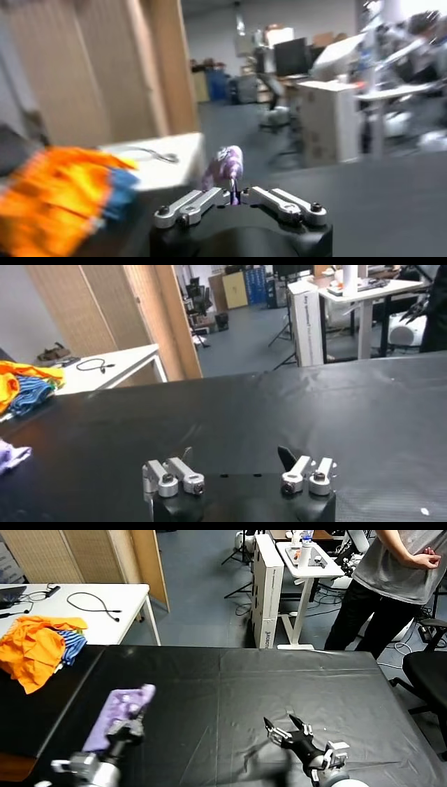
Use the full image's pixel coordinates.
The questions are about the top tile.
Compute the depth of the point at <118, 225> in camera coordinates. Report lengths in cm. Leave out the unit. 54.4
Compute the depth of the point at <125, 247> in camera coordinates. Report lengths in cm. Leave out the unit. 46.8
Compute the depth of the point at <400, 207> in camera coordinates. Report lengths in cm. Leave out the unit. 44.1
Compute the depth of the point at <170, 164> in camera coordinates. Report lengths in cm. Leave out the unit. 87.3
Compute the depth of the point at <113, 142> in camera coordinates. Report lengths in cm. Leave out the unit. 207.5
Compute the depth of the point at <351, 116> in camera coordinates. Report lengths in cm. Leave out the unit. 128.5
